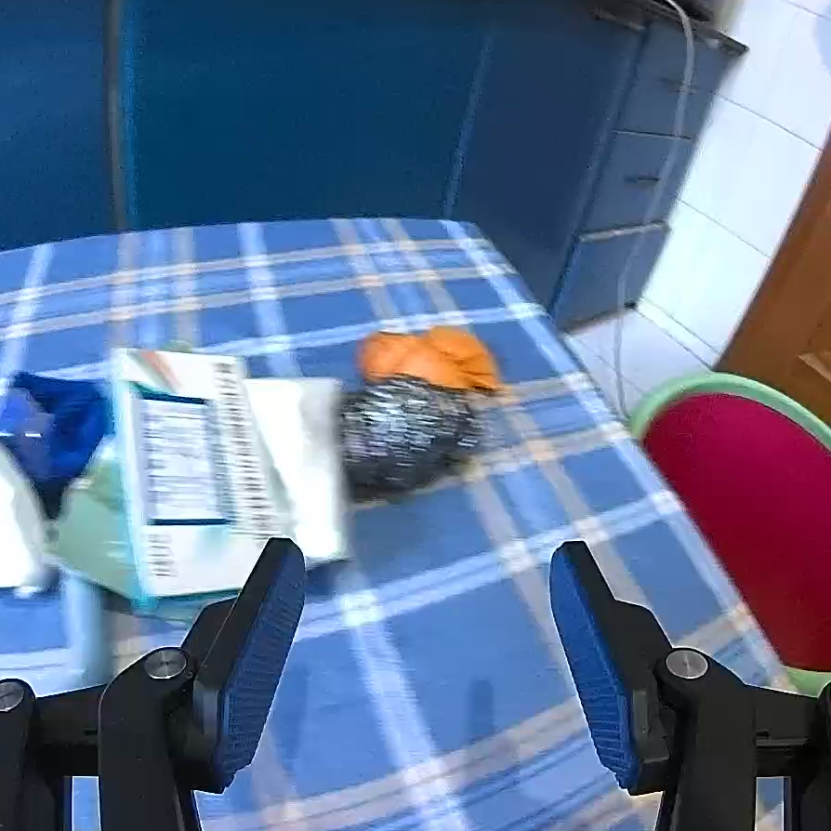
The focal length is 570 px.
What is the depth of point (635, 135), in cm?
100.3
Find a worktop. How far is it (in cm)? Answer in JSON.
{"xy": [428, 698], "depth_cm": 17.7}
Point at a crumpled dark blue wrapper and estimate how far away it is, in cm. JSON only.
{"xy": [60, 424], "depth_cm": 19.2}
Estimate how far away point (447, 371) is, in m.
0.268
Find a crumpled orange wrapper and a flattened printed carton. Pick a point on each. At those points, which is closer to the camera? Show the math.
Crumpled orange wrapper: at (432, 356), depth ≈ 27.0 cm
Flattened printed carton: at (209, 466), depth ≈ 17.3 cm
Depths: 17.3 < 27.0
Answer: flattened printed carton
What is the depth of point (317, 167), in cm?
64.6
